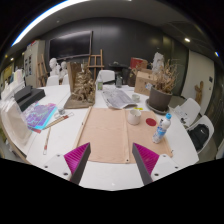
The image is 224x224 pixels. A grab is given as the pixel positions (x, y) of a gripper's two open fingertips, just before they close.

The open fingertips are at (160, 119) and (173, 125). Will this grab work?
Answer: No

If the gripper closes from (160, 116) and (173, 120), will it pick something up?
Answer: Yes

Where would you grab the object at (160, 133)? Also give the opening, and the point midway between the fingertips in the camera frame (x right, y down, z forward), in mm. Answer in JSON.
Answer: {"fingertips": [[161, 117], [173, 122]], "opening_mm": 75, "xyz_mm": [285, 43, 386]}

